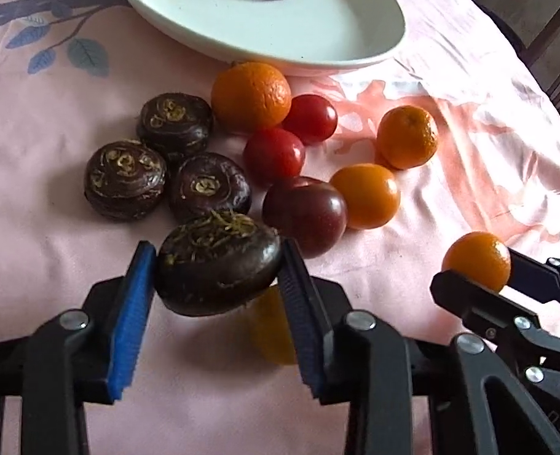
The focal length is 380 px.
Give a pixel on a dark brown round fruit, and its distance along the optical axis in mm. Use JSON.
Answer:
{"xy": [218, 271], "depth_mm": 109}

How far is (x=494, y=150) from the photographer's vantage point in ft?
0.921

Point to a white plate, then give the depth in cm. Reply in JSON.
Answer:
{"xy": [338, 26], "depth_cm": 28.5}

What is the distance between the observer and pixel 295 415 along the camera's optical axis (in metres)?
0.152

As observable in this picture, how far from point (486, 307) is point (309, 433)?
9.0 centimetres

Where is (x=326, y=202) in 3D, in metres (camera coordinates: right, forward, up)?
(0.021, 0.168, 0.011)

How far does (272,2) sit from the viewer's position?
0.898ft

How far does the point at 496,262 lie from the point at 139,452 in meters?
0.169

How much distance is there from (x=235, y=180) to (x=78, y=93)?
110 mm

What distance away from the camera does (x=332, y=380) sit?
0.234 ft

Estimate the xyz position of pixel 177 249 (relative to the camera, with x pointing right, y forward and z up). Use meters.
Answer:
(-0.031, 0.112, -0.007)

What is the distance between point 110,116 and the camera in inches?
7.43

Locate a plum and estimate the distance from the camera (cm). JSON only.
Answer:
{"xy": [305, 214], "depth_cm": 16.4}

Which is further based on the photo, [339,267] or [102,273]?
[339,267]

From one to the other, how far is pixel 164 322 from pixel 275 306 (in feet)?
0.162

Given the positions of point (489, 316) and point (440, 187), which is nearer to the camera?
point (489, 316)

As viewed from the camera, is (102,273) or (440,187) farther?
(440,187)

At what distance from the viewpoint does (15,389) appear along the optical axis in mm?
59

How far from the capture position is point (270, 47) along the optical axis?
244mm

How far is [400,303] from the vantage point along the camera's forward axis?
19.6cm
